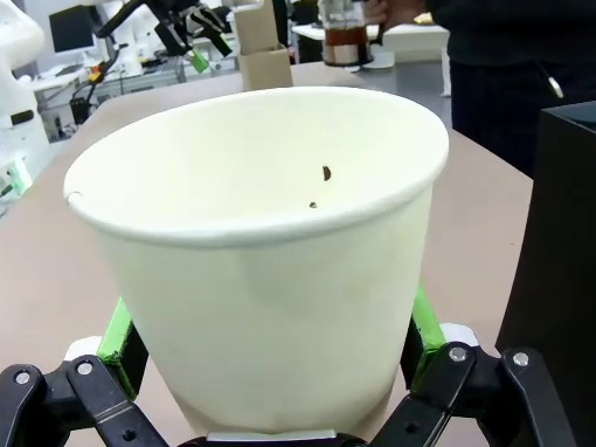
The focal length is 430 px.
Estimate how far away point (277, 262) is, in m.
0.07
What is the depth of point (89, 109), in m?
2.31
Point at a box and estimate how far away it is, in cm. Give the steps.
Position in the image: (264, 69)
Edge pixels: (242, 74), (290, 67)
Size in the image = sqrt((290 - 242)**2 + (74 - 67)**2) = 49 px
Actual size ~ 9.0 cm
Depth = focal length * actual size / size in the image = 430 * 9.0 / 49 = 79.0 cm
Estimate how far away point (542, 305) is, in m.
0.17
